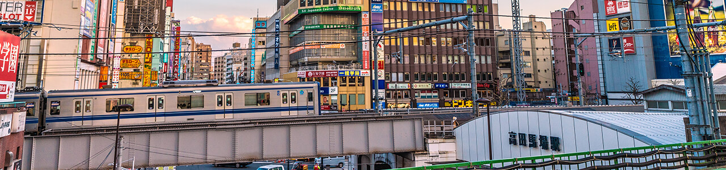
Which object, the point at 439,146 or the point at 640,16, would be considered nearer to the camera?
the point at 439,146

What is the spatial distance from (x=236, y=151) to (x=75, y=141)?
6912mm

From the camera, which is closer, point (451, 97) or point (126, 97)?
point (126, 97)

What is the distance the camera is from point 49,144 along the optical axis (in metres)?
15.9

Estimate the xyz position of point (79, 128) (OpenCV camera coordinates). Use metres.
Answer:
(-13.93, 2.16, 17.78)

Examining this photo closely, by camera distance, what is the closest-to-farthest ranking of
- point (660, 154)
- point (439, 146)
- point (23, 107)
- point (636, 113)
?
point (660, 154) → point (23, 107) → point (636, 113) → point (439, 146)

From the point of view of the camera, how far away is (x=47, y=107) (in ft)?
70.5

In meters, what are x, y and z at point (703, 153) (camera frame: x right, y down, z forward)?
(9.07, 1.82, 9.66)

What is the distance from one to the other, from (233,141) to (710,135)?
1756 centimetres

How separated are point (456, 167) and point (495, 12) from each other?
74.9m

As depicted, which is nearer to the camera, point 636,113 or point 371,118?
point 636,113

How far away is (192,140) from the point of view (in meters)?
17.3

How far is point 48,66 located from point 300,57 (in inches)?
1334

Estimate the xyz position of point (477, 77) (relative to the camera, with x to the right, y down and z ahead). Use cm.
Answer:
(2086, -139, 6581)

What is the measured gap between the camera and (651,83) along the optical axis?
5197cm

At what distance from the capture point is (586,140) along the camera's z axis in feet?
42.3

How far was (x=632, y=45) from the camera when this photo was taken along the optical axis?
2058 inches

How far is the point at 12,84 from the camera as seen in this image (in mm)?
12773

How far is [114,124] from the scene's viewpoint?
22.0 meters

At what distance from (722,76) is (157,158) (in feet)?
213

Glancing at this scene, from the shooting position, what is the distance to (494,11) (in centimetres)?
7581

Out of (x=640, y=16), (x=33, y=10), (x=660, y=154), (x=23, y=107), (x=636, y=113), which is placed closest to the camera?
(x=660, y=154)

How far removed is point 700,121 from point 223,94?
874 inches
